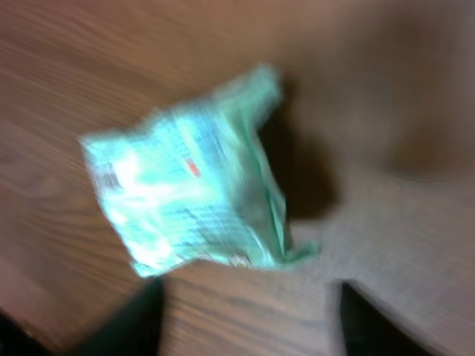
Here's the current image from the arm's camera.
**Question:** How far must the arm move sideways so the gripper is aligned with the small teal packet? Tell me briefly.
**Answer:** 26 millimeters left, approximately.

**Question:** What is the depth value of the small teal packet? Tell me briefly.
**Answer:** The depth is 125 millimeters.

**Question:** In its own camera frame, must the tool tip rise or drop to point straight at the small teal packet? Tell me briefly.
**Answer:** Should be up.

